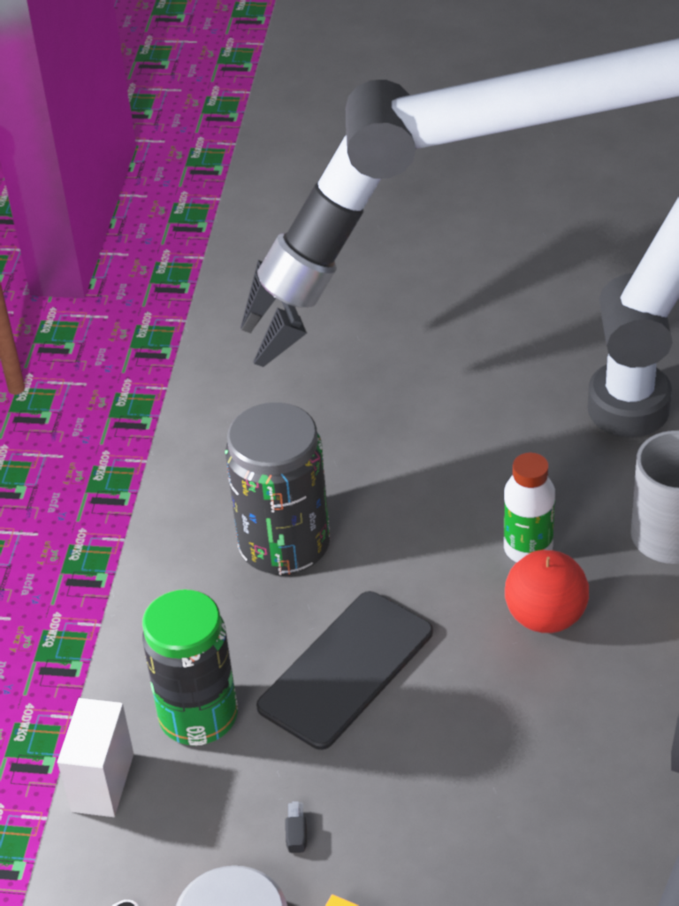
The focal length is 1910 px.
Estimate how far from the lens the jar at (189, 667) is. In cm, please. Spell it out.

One hundred forty-nine centimetres.

What's the distance to the box at (96, 757) from the camera position? In cm, please. Spell it out.

One hundred forty-eight centimetres.

Along the viewing direction, how far away is the plug at (295, 828)? In cm, please. Spell it out.

One hundred forty-nine centimetres.

Pick the farther one: pixel (356, 796) or pixel (329, 464).

Pixel (329, 464).

